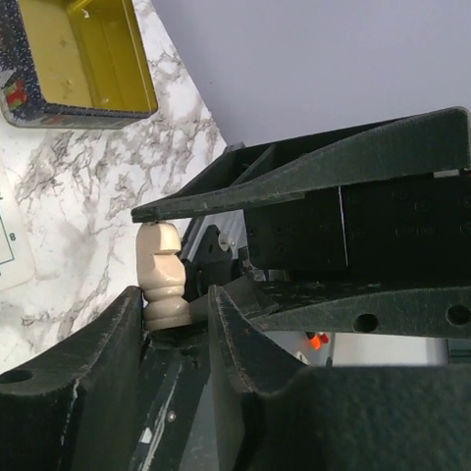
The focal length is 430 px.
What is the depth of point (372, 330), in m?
0.164
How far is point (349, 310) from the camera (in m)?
0.162
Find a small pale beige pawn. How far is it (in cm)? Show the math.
Position in the image: (161, 270)
Edges: (154, 223), (167, 327)
Span in pixels = sqrt((167 - 154)^2 + (327 - 223)^2) = 105 px
Actual span ≈ 3.6 cm
Depth = focal length * actual span / span in pixels = 430 * 3.6 / 105 = 14.7 cm
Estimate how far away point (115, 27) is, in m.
0.501
